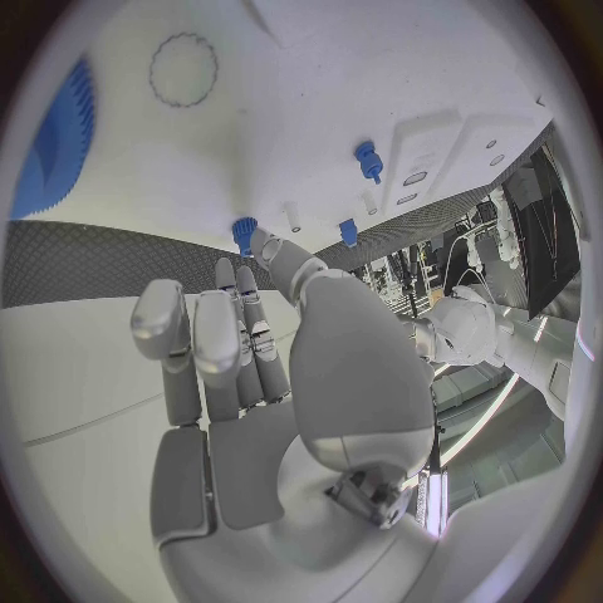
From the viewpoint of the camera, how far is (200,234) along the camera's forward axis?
0.405 feet

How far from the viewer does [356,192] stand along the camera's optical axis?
14.1cm

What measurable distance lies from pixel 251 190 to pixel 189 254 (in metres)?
0.10

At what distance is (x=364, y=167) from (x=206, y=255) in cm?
16.7

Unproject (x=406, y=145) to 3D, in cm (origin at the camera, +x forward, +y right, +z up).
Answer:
(8.4, 7.7, 8.8)

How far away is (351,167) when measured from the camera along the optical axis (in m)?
0.11

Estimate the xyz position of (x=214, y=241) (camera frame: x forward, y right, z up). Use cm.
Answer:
(14.2, -7.5, 4.4)

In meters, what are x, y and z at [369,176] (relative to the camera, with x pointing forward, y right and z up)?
(0.095, 0.049, 0.067)

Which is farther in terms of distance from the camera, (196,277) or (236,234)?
(196,277)

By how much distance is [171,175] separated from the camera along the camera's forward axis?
0.06 meters

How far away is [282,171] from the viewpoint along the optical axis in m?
0.10

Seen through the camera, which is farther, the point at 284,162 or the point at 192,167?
the point at 284,162

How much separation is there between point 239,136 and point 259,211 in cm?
6.5

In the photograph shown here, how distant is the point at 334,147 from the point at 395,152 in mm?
50

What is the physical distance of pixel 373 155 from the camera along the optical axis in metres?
0.09

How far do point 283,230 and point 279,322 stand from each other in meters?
1.13

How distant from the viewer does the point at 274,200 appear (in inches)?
4.78

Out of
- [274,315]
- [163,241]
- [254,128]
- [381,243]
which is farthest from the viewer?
[274,315]

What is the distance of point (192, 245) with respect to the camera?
0.14m

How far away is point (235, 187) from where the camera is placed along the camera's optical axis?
0.09 m

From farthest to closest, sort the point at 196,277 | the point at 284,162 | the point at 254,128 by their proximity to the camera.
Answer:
the point at 196,277 > the point at 284,162 > the point at 254,128

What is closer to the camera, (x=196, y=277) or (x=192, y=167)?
(x=192, y=167)
